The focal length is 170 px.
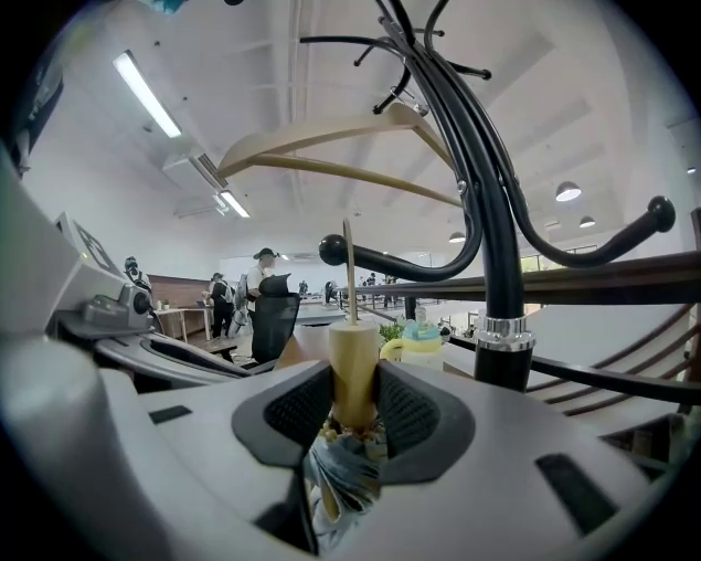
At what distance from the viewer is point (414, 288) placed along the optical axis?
31.59 inches

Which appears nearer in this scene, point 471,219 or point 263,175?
point 471,219

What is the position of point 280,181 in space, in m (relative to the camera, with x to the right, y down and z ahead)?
(-1.580, -2.239, 3.311)

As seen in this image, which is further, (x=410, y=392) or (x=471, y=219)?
(x=471, y=219)

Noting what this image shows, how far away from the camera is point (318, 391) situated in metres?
0.088

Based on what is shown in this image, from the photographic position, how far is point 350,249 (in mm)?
115

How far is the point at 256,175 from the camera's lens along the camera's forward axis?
2.945m

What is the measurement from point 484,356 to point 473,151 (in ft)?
0.567

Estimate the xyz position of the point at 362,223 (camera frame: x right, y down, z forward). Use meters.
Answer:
(0.349, -1.644, 4.665)

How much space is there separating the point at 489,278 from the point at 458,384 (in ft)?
0.305

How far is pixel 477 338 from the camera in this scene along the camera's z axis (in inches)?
4.62

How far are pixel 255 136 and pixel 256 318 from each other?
149.9cm

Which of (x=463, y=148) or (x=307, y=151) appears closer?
(x=463, y=148)

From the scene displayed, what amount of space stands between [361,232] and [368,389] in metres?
4.853

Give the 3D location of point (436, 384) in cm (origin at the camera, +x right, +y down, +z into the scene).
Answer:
(3.9, 4.7, 6.3)

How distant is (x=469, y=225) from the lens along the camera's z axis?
111 mm

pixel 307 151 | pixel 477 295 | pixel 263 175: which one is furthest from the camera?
pixel 263 175

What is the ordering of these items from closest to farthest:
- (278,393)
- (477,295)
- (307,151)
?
(278,393)
(477,295)
(307,151)

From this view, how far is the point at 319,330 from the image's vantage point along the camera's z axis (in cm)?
123.2

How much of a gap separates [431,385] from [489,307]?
0.095 meters

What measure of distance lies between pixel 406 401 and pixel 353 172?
169 mm

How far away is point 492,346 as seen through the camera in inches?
3.98

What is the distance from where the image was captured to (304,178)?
334.8cm
